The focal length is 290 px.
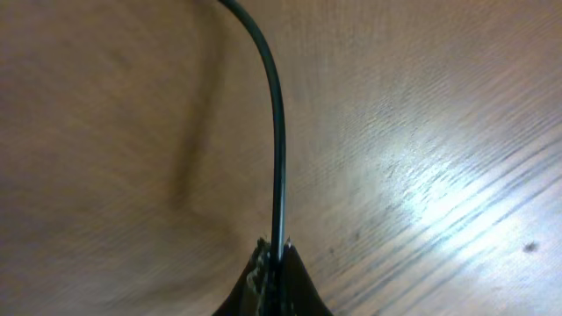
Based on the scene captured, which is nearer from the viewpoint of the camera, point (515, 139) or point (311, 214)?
point (311, 214)

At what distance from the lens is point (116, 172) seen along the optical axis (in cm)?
9.4

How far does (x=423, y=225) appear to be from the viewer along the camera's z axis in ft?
0.414

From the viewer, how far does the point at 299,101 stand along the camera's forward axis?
107 mm

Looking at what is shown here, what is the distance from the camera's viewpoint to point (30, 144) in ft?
0.286

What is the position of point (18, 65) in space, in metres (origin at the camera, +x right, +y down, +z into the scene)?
(-0.079, -0.028, 0.085)

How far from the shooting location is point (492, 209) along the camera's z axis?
136 mm

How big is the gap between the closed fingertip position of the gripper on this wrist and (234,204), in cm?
2.5

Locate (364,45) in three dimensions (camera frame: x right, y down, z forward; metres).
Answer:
(0.033, -0.045, 0.112)

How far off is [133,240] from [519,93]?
0.178 metres

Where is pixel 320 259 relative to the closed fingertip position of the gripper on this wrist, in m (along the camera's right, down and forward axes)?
(0.016, 0.007, 0.020)

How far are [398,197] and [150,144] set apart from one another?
0.328 feet

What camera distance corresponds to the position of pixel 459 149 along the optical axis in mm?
128

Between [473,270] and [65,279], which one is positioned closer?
[65,279]

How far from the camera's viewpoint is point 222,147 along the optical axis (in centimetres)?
10.2

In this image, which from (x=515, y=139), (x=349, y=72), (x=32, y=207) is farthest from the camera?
(x=515, y=139)

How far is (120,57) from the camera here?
3.59 inches

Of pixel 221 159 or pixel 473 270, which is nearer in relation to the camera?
pixel 221 159

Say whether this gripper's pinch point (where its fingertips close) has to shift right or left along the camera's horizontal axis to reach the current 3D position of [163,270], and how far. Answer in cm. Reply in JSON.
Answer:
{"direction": "left", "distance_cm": 4.1}

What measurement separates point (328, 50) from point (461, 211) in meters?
0.096

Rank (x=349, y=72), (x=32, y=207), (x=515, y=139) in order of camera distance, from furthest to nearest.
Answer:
(x=515, y=139) → (x=349, y=72) → (x=32, y=207)

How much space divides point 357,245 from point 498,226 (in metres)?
0.076

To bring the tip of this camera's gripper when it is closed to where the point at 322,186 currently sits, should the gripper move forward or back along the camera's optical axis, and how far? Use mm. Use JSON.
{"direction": "forward", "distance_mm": 17}

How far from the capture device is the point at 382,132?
0.117 metres

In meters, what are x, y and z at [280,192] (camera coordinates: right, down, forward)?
(0.000, 0.012, 0.101)

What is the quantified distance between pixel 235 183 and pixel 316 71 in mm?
52

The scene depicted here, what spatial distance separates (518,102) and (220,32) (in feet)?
0.459
